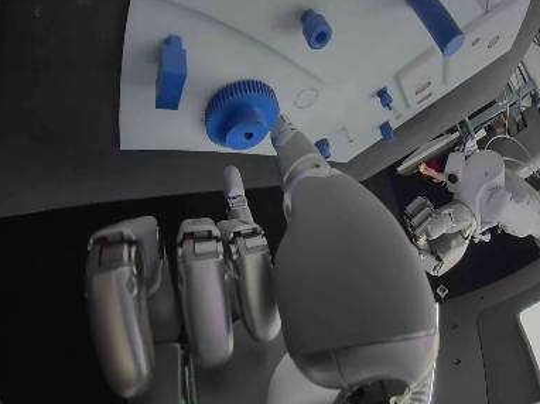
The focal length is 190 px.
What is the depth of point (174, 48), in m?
0.071
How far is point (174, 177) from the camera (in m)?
0.199
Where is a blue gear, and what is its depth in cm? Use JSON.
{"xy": [241, 115], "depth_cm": 12.6}
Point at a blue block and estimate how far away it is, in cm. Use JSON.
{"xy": [171, 74], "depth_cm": 6.7}
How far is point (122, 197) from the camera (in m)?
0.176
